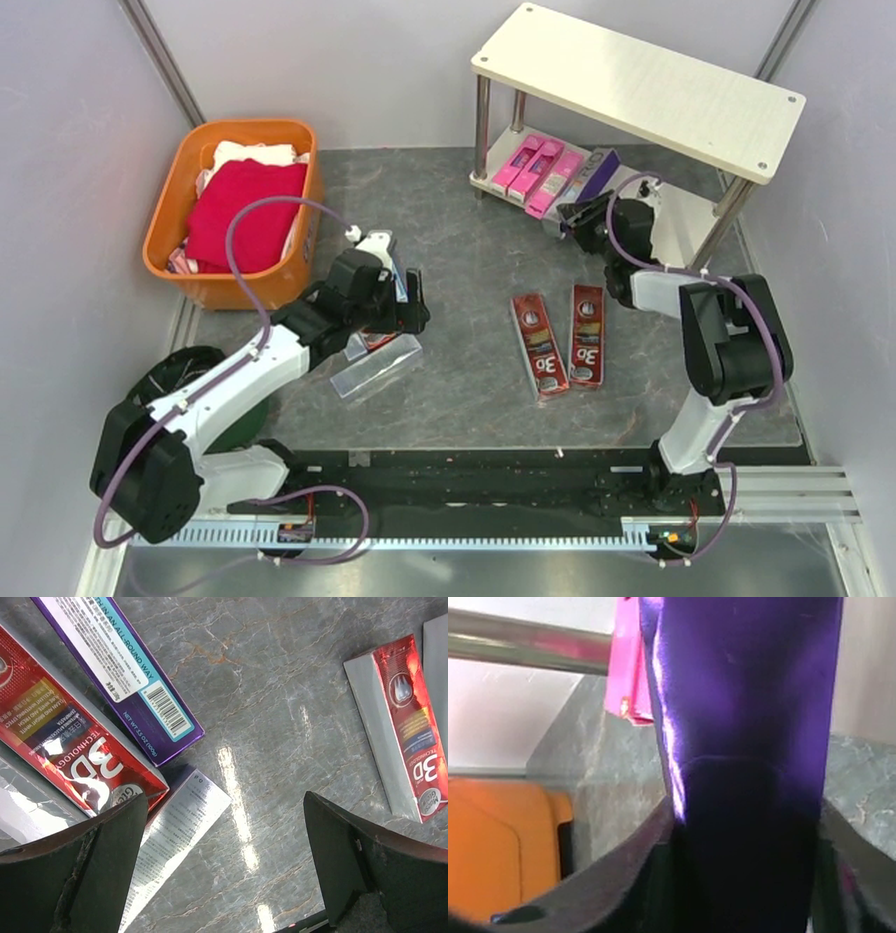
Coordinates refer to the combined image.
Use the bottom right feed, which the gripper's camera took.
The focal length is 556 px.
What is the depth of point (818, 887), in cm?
11.7
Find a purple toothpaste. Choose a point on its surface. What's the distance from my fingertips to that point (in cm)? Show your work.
Where the fingertips would meet: at (748, 806), depth ≈ 14.9 cm
Purple toothpaste: at (745, 600), depth ≈ 10.2 cm
Forward = object depth - fingertip depth = 10.2 - 14.9 = -4.7 cm
Right of the fingertips ≈ 0.0 cm
Down from the fingertips ≈ -4.4 cm
Straight-line distance = √(forward² + right² + down²) = √((-4.7)² + 0.0² + (-4.4)²) = 6.4 cm
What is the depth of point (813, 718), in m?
0.110
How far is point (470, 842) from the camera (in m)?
0.547
